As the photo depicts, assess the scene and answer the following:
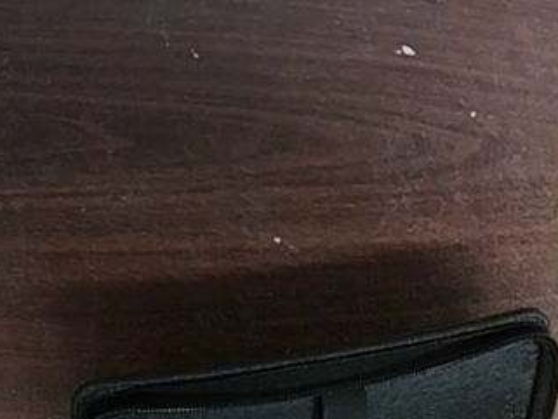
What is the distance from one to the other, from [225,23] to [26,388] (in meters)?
0.221

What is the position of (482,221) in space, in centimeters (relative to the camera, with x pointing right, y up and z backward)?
(11.5, -0.8, -31.9)

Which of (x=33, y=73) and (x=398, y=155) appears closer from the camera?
(x=33, y=73)

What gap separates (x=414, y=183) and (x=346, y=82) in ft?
0.225

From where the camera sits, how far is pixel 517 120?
34.2 cm

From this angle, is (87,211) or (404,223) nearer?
(87,211)

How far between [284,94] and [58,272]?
0.151 meters

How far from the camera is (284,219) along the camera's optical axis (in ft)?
0.976

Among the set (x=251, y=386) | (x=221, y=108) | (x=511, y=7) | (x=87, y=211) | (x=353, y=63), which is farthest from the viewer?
(x=511, y=7)

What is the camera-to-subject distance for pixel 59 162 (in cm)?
28.2

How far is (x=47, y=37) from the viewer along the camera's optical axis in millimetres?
296

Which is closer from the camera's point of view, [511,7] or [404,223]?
[404,223]

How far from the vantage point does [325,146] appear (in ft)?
1.022

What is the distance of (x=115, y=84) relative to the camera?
0.297 metres

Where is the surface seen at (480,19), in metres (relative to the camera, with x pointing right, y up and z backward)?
(0.134, 0.123, -0.356)

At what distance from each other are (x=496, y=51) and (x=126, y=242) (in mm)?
256

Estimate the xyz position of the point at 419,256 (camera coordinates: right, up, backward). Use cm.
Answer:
(7.5, -2.6, -30.7)

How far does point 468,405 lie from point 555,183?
0.523 ft

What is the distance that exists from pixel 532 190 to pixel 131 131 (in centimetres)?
23.5

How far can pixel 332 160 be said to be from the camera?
1.020ft

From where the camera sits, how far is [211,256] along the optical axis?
28.6cm

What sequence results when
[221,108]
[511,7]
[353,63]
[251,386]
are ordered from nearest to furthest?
[251,386]
[221,108]
[353,63]
[511,7]

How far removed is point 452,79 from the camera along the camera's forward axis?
33.9 centimetres
